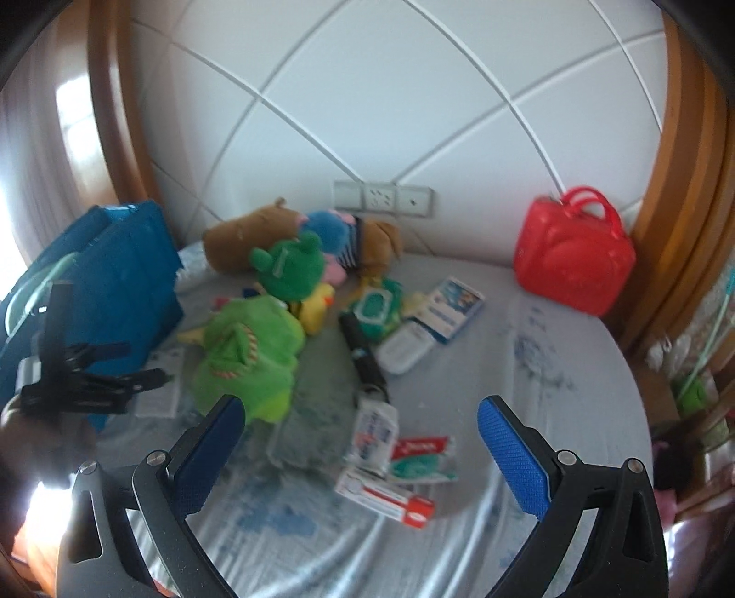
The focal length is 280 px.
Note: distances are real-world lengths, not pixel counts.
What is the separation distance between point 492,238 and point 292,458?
2.213 feet

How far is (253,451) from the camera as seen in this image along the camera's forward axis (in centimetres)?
37.1

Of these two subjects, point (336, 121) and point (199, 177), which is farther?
point (199, 177)

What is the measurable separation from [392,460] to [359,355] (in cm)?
17.6

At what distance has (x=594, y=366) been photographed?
18.34 inches

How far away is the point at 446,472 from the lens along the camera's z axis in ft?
1.159

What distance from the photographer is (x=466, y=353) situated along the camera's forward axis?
1.636 feet

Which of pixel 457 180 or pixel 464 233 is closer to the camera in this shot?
pixel 457 180

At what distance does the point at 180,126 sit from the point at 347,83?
0.487 metres

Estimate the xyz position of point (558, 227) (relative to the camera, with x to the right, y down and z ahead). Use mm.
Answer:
(417, -188, 478)

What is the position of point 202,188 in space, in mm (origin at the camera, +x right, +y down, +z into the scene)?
(-483, -377, 686)

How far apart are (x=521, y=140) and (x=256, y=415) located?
73.8cm

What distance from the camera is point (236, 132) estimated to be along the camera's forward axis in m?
0.555

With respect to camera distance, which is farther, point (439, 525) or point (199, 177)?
point (199, 177)

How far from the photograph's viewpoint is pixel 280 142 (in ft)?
1.895

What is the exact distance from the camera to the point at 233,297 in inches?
23.13

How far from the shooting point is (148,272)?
14.98 inches

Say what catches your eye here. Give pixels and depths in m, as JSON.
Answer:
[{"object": "red handbag", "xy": [573, 257], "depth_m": 0.480}]
